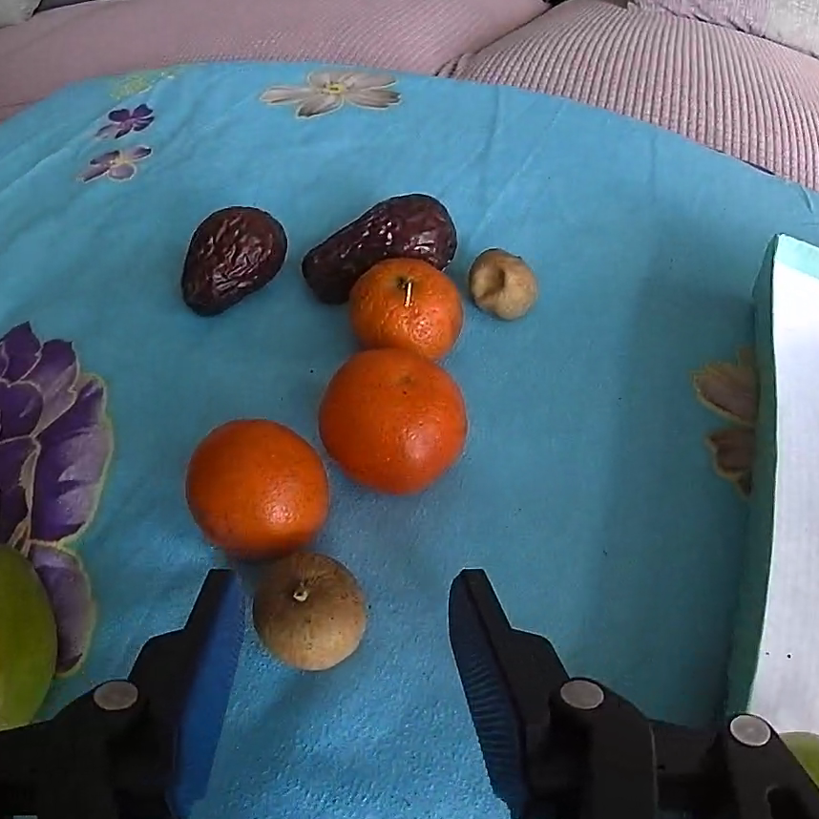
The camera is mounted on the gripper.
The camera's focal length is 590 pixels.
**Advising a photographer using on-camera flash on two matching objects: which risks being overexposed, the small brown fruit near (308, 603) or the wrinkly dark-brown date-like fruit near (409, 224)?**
the small brown fruit

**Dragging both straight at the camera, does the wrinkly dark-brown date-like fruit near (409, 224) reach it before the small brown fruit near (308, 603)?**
no

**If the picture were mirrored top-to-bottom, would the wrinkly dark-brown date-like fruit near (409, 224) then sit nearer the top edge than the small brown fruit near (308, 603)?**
no

